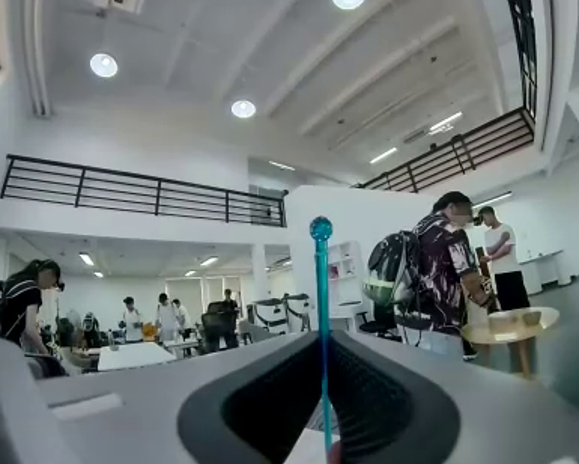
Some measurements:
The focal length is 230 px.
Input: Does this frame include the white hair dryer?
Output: no
Input: How far away does point (456,115) sit from the point where this was shot? Answer in feet. Leave out the unit.
Output: 18.6
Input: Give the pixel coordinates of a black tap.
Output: not in view
Input: Point to a railed mezzanine, then give the depth in feet.
Output: (136,195), 13.7ft
Input: Measure point (507,145) to point (214,181), straight line. Answer in feet. Leave out the unit.
Output: 21.3
